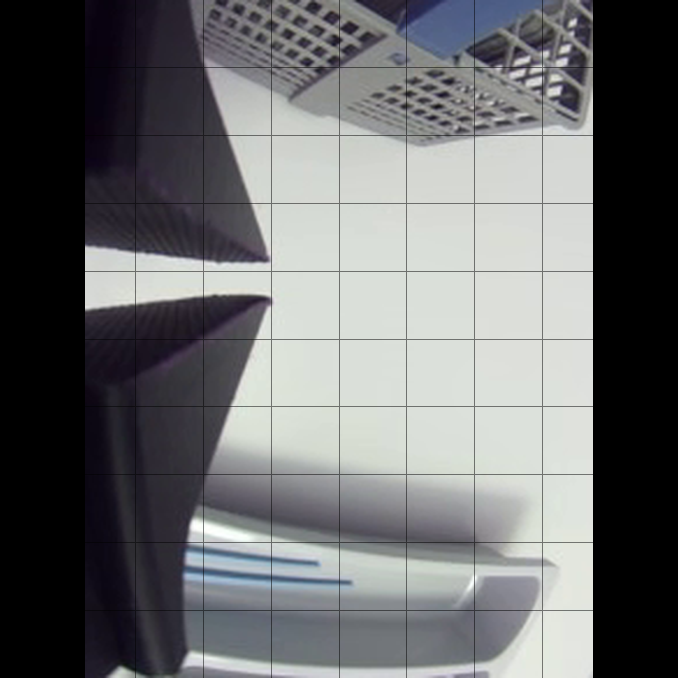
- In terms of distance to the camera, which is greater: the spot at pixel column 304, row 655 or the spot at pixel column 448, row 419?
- The spot at pixel column 448, row 419
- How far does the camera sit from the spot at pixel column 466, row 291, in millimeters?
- 309 millimetres
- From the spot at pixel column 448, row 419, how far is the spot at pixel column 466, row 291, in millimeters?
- 80 millimetres
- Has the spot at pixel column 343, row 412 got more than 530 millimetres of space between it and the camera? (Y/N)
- N
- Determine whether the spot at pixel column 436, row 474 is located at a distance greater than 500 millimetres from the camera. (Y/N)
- N
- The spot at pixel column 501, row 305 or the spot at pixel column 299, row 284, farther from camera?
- The spot at pixel column 501, row 305
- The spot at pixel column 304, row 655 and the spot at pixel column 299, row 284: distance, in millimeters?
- 212 millimetres
